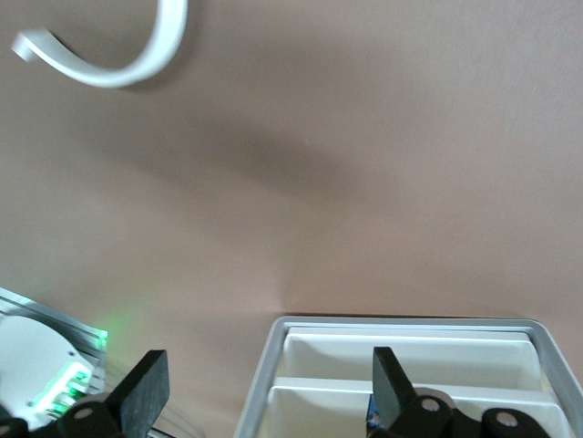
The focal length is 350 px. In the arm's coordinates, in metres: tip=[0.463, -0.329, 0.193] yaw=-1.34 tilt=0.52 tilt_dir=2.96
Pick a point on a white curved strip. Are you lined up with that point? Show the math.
White curved strip: at (37, 43)
Spot straight below the gripper: (329, 179)
Error right in the picture ≈ -0.254 m
Error up in the picture ≈ 0.114 m
Picture right, in the arm's axes = (cos(yaw), sin(yaw)) = (cos(-1.34), sin(-1.34)) = (0.229, -0.973)
Picture up, in the arm's axes = (-sin(yaw), cos(yaw)) = (0.973, 0.229)
Move = error right × picture right + error up × picture up = -0.254 × (0.229, -0.973) + 0.114 × (0.973, 0.229) = (0.053, 0.273) m
New position = tip + move = (0.463, -0.329) + (0.053, 0.273) = (0.516, -0.056) m
Distance to move = √(0.053² + 0.273²) = 0.278 m
Lined up (within 0.02 m)? 0.278 ≥ 0.02, so no
